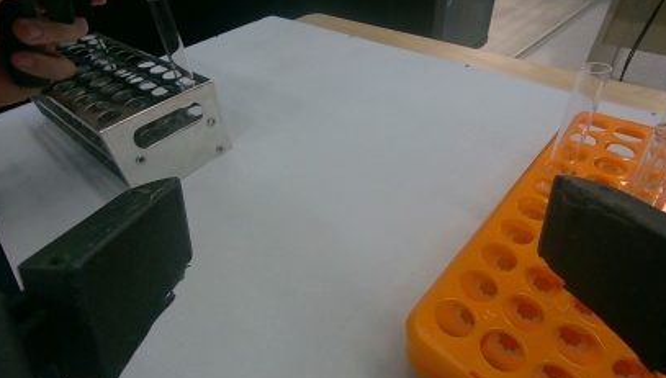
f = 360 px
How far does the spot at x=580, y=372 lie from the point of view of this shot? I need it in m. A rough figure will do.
About 0.14 m
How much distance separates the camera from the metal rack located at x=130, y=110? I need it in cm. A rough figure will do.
About 28 cm
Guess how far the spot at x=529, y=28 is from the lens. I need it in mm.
About 2334 mm
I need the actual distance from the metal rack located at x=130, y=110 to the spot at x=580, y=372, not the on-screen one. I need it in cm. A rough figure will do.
About 33 cm
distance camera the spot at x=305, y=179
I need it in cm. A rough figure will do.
About 32 cm
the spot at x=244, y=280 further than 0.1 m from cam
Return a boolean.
True
